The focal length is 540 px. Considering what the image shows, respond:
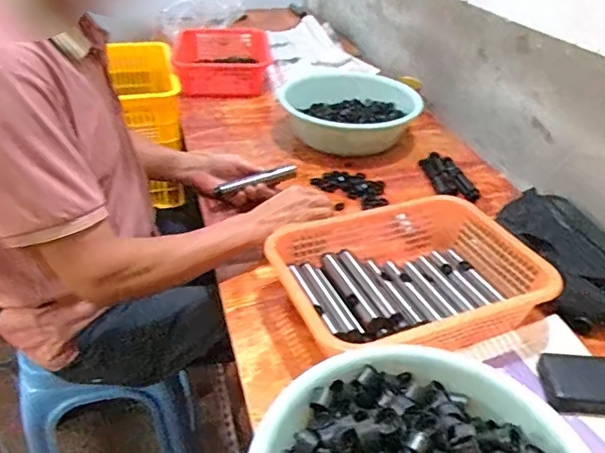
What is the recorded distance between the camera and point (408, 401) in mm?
527

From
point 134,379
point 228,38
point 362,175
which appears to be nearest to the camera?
point 134,379

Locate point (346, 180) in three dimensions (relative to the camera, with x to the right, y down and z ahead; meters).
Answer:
(0.083, -0.087, 1.027)

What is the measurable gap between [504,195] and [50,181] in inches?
31.29

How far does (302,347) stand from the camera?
27.62 inches

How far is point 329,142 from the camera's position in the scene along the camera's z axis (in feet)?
3.776

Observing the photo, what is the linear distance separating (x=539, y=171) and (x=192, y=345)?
0.699 m

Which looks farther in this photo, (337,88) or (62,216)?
(337,88)

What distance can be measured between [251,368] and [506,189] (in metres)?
0.647

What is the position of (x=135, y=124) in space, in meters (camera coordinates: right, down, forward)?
(-0.411, -0.250, 1.327)

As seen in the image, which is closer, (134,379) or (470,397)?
(470,397)

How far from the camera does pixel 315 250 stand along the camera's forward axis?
0.802 m

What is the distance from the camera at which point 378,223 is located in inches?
32.56

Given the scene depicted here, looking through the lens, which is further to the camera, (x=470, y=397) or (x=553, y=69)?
(x=553, y=69)

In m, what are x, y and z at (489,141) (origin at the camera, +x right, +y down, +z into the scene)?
(0.398, -0.181, 1.149)

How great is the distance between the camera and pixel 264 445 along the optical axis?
47.9cm

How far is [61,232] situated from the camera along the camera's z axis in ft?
2.174

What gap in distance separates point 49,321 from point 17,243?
198 millimetres

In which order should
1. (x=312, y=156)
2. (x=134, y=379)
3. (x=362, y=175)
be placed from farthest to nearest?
(x=312, y=156)
(x=362, y=175)
(x=134, y=379)

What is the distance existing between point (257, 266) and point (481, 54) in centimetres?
67.3

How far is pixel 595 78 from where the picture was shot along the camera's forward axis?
0.845 m

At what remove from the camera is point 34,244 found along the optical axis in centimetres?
66.8

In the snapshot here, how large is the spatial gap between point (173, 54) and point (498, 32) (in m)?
1.008
